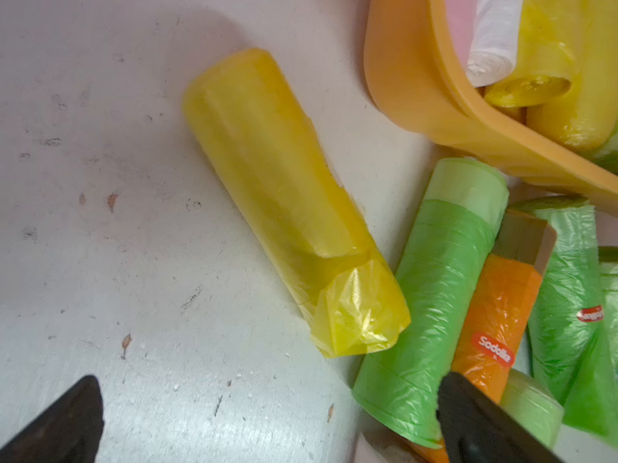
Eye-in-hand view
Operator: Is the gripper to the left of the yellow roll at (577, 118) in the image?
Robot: yes
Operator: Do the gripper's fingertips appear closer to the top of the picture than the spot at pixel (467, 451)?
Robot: yes
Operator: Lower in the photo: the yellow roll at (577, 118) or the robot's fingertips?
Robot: the robot's fingertips
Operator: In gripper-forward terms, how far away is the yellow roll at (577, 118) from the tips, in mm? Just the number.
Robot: 158
